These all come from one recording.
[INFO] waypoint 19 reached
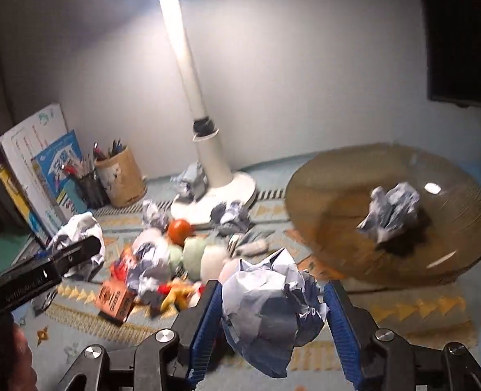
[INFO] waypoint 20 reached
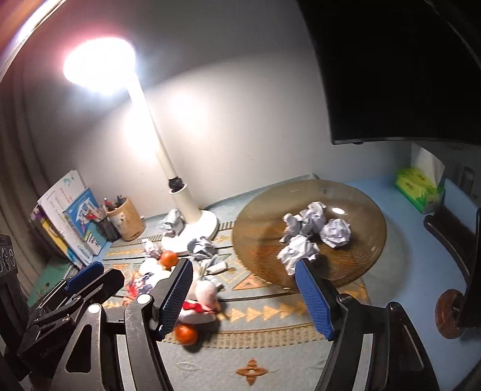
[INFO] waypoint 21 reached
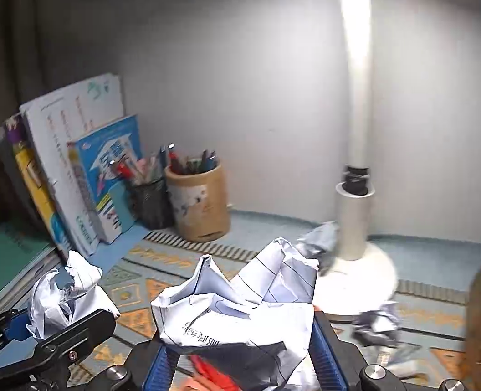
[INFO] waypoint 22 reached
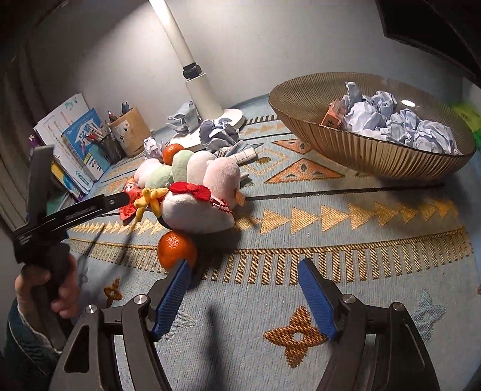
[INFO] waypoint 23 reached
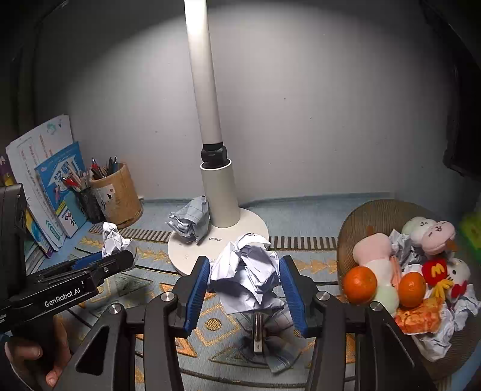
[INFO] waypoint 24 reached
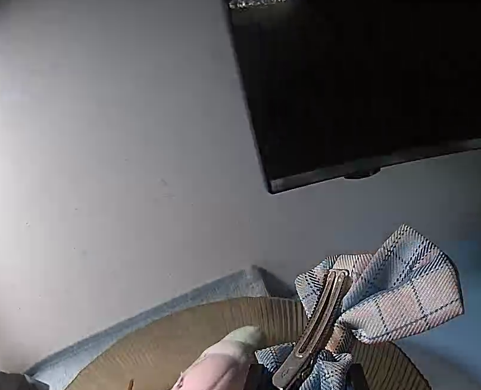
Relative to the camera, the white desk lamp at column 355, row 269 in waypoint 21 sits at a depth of 13.7 inches.
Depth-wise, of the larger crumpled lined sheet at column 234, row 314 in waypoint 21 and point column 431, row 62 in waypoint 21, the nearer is the larger crumpled lined sheet at column 234, row 314 in waypoint 21.
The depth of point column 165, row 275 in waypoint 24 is 14.1 inches.
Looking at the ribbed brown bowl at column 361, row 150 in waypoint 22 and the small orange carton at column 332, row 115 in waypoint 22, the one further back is the small orange carton.
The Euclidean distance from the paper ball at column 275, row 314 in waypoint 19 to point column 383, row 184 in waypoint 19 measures 14.0 inches.
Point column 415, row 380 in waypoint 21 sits 8.1 inches from the camera.
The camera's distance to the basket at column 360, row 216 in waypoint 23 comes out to 8.6 inches.
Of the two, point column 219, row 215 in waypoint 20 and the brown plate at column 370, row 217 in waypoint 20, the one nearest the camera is the brown plate at column 370, row 217 in waypoint 20.
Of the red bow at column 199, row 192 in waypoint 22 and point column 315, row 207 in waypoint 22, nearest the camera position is the red bow at column 199, row 192 in waypoint 22.
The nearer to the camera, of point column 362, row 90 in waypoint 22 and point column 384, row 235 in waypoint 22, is point column 384, row 235 in waypoint 22.
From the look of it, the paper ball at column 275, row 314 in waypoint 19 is 3.6 inches from the camera.
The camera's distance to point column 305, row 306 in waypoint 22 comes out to 4.4 inches.
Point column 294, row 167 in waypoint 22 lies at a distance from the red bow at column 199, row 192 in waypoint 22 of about 4.7 inches.
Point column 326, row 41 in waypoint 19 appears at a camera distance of 14.2 inches.
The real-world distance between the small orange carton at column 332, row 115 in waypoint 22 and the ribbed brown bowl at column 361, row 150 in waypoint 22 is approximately 3.9 inches.
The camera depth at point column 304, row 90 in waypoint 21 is 14.8 inches.
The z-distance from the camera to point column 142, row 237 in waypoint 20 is 20.9 inches.
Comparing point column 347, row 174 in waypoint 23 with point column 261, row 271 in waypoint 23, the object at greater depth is point column 347, row 174 in waypoint 23.
